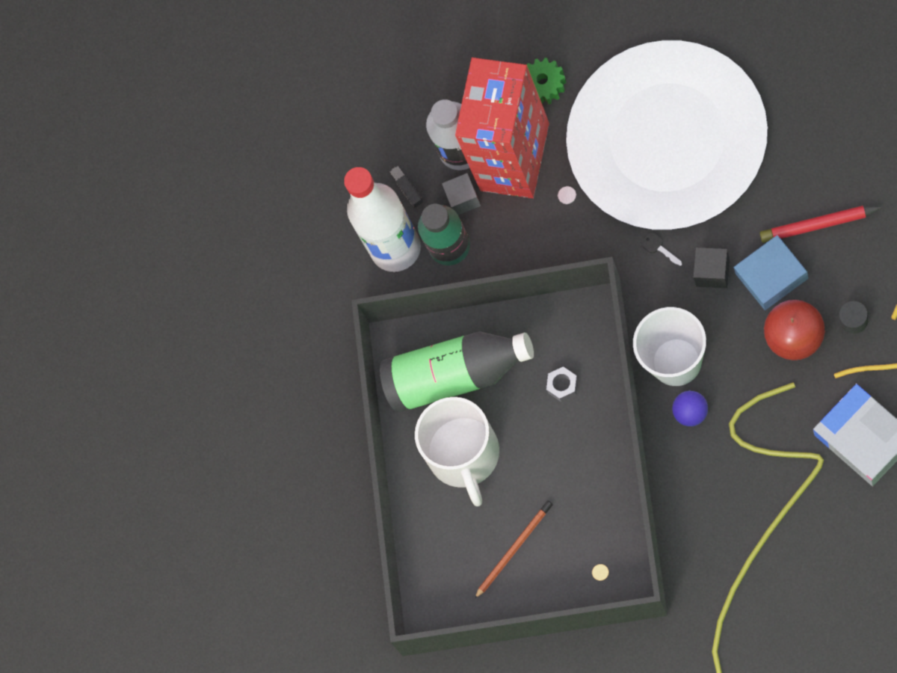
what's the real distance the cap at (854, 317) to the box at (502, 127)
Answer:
1.5 feet
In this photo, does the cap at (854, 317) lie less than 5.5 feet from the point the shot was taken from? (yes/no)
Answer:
no
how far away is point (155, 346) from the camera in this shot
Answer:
13.0 feet
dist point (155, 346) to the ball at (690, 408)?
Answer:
2.1 feet
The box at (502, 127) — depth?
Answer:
12.4 feet
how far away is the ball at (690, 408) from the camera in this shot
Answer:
12.5 feet
